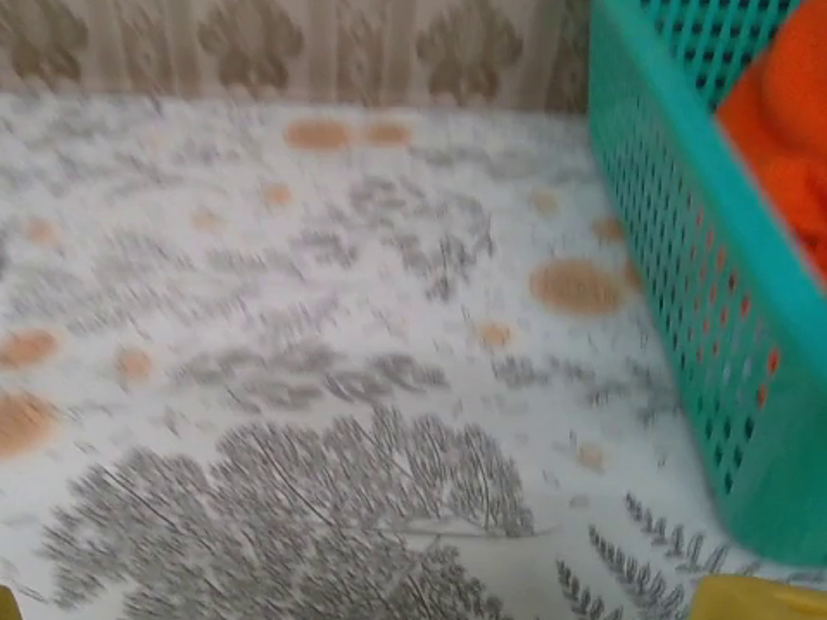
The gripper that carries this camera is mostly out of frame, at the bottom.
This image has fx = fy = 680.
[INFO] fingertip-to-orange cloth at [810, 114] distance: 0.32 metres
